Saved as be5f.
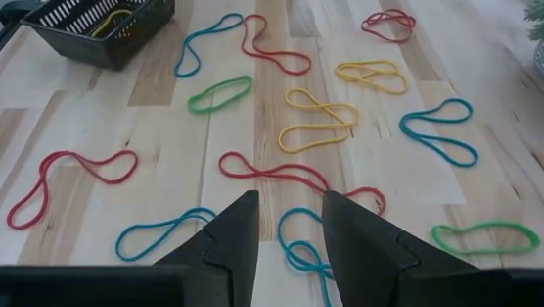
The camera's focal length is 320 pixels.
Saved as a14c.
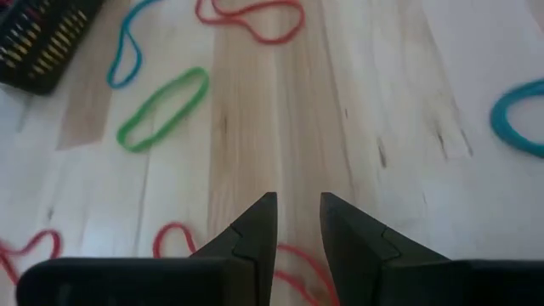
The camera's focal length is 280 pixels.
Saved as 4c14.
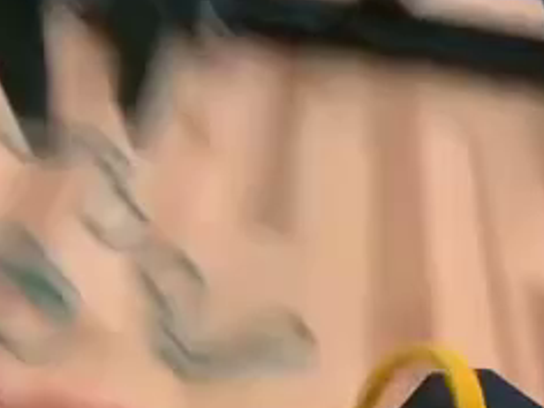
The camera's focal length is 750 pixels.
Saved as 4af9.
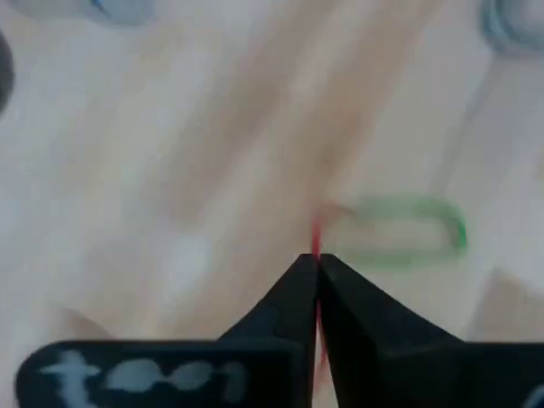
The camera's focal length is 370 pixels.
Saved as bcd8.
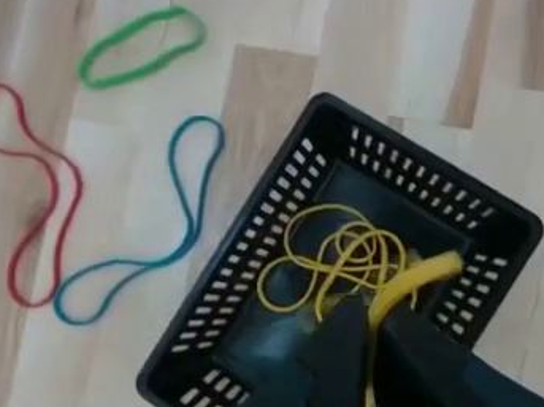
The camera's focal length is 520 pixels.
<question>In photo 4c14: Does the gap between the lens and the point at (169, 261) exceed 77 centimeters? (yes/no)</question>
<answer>no</answer>
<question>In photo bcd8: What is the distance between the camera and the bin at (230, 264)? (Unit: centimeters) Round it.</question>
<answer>23</answer>
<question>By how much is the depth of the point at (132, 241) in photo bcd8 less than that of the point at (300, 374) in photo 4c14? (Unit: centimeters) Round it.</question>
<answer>10</answer>
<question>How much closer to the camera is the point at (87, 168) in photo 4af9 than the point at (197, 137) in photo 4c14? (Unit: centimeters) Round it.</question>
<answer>35</answer>
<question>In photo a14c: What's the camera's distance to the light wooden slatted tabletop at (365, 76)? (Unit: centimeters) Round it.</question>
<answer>15</answer>
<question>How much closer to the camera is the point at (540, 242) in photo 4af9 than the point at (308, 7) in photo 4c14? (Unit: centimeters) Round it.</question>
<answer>46</answer>
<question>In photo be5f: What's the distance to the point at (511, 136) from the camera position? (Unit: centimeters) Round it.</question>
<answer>31</answer>
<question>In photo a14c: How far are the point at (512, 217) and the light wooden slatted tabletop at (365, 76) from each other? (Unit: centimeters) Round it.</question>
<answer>9</answer>
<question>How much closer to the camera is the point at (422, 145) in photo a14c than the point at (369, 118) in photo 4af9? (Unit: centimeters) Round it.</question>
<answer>6</answer>
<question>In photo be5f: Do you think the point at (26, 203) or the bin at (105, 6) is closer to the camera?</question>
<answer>point at (26, 203)</answer>
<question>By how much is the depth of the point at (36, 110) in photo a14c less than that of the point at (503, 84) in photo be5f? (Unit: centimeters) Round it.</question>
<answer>12</answer>
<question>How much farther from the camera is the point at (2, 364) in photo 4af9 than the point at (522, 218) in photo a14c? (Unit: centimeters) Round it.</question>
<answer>5</answer>
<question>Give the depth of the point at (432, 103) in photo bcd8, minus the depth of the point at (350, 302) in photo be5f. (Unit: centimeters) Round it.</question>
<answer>18</answer>
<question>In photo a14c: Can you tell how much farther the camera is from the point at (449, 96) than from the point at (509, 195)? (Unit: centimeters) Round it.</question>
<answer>2</answer>
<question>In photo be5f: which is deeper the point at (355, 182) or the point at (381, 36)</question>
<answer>point at (381, 36)</answer>
